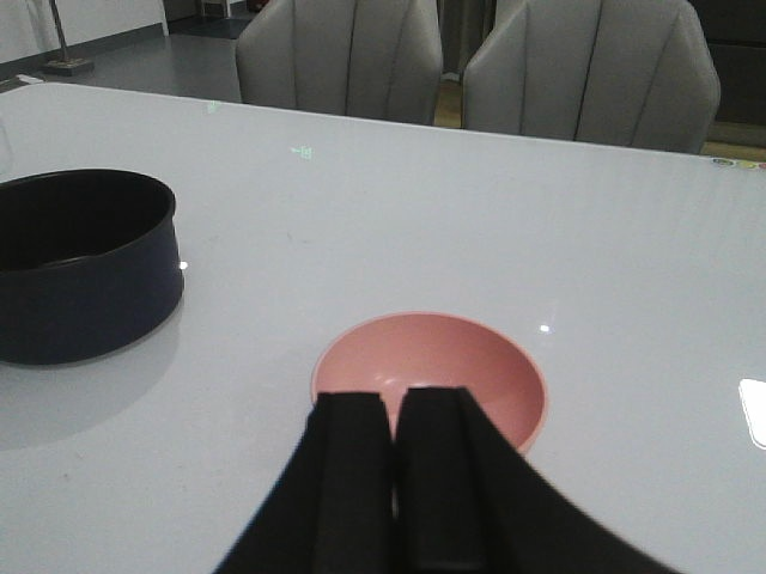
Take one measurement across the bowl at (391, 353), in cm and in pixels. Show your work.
Real span ≈ 13.3 cm
Edges: (321, 355), (546, 393)
Apparent span = √((546 - 321)² + (393 - 355)²) = 228 px
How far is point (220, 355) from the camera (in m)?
0.439
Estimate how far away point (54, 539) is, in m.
0.313
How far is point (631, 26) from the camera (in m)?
1.138
